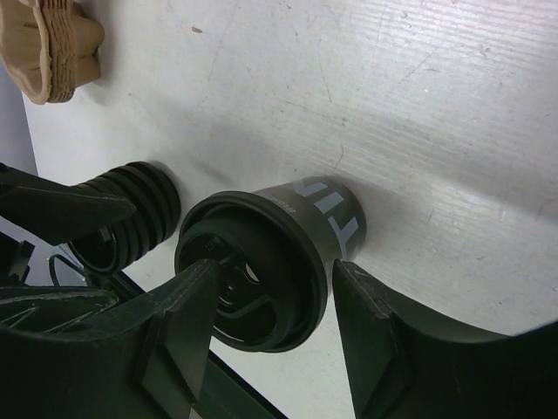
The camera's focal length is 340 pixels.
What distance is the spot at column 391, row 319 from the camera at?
Approximately 79 mm
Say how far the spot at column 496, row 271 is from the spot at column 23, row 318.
Approximately 258 mm
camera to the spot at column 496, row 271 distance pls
Approximately 193 mm
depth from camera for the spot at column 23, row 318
Approximately 177 mm
